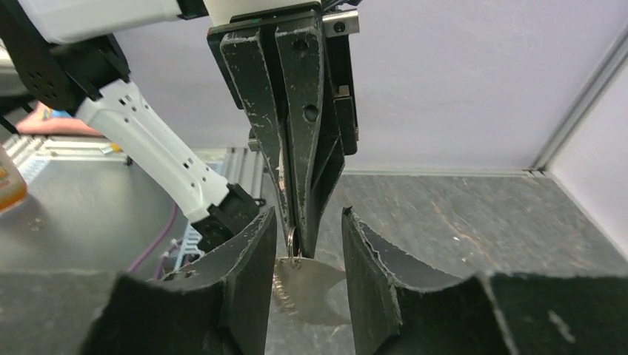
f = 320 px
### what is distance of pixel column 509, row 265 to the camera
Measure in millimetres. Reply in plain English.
The z-distance from the camera to pixel column 509, row 265 is 576 mm.

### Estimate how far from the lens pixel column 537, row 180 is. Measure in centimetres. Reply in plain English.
In camera coordinates, pixel column 537, row 180 has a depth of 76.5 cm.

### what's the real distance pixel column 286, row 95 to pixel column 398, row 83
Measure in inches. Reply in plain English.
Pixel column 398, row 83 lies at a distance from pixel column 286, row 95 of about 22.5 in.

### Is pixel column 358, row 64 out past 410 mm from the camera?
Yes.

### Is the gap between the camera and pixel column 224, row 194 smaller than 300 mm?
No.

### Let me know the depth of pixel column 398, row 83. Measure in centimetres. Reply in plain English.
The depth of pixel column 398, row 83 is 67.9 cm.

